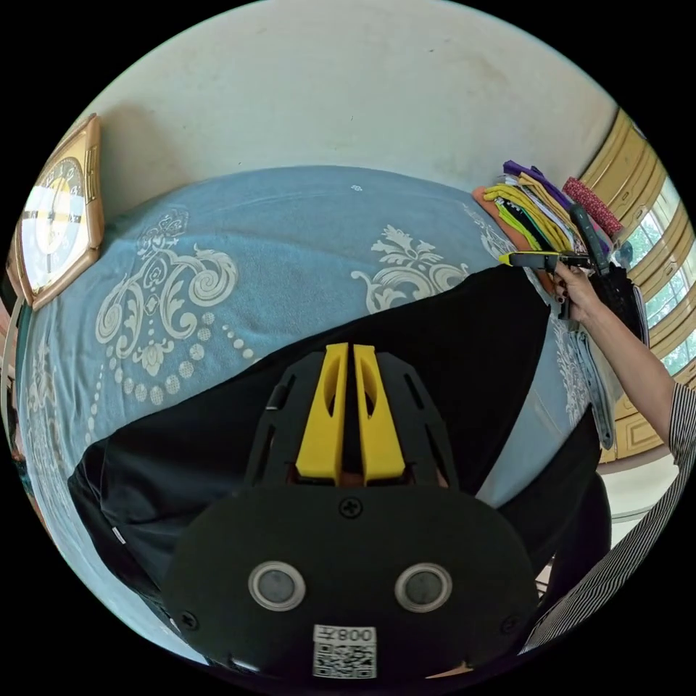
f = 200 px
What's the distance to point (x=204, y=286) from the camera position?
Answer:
Close to 19 cm.
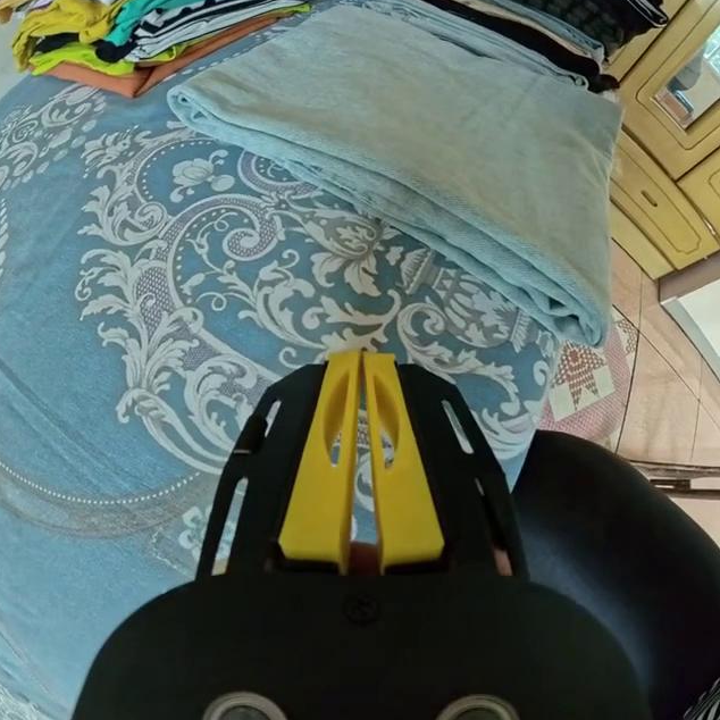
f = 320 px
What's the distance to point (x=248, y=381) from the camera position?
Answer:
Close to 19 cm.
